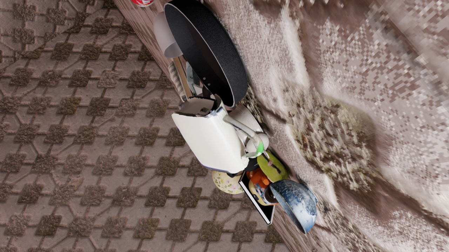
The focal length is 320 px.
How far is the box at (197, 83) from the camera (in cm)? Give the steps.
Opposite edges: (185, 62), (214, 99)
Physical size ≈ 14.1 cm
Size in pixels = sqrt((214 - 185)^2 + (99 - 62)^2) = 47 px
Depth = focal length * physical size / size in pixels = 320 * 14.1 / 47 = 96.0 cm
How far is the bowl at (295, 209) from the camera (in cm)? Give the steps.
Opposite edges: (271, 183), (308, 232)
Physical size ≈ 12.1 cm
Size in pixels = sqrt((308 - 271)^2 + (232 - 183)^2) = 61 px
Depth = focal length * physical size / size in pixels = 320 * 12.1 / 61 = 63.5 cm
